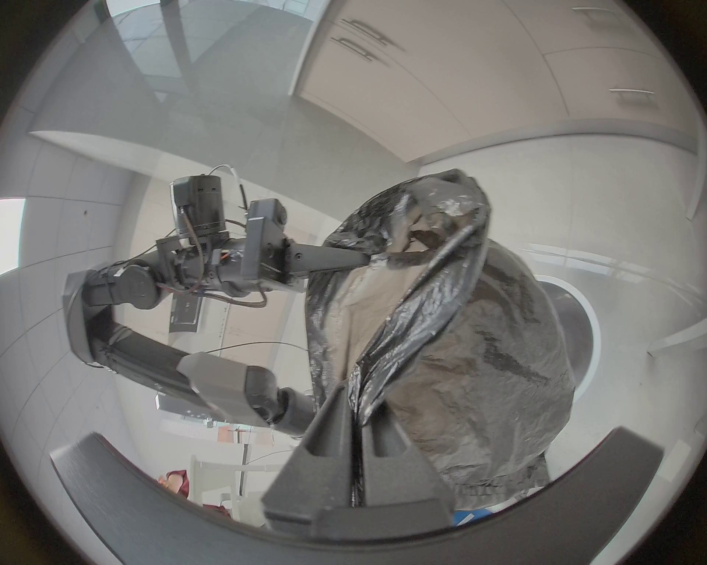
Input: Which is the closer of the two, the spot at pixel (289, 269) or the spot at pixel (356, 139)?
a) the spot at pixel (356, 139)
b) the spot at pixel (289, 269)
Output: b) the spot at pixel (289, 269)
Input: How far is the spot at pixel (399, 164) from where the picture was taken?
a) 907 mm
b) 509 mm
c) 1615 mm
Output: a) 907 mm
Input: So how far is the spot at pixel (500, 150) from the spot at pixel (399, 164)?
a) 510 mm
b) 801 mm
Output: a) 510 mm
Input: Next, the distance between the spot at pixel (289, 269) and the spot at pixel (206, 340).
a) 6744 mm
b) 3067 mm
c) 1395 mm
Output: b) 3067 mm
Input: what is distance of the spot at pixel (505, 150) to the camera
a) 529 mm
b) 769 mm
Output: a) 529 mm
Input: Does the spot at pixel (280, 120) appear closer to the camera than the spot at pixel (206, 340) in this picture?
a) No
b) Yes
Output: b) Yes
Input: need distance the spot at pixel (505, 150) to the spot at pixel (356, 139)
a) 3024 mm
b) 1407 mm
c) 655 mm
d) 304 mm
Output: c) 655 mm
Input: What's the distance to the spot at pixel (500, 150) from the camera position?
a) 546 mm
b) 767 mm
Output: a) 546 mm
